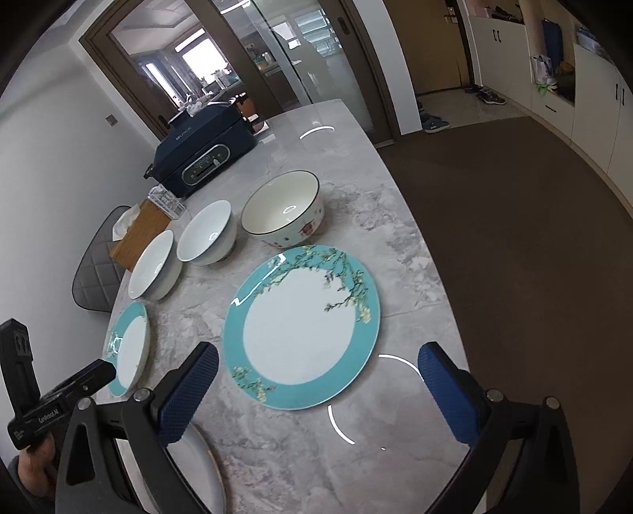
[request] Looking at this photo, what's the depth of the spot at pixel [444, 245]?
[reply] 105.0 centimeters
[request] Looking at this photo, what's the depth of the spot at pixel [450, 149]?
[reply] 135.8 centimeters
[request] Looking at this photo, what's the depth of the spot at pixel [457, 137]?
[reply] 140.1 centimeters
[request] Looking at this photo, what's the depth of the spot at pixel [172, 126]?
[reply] 53.2 centimeters
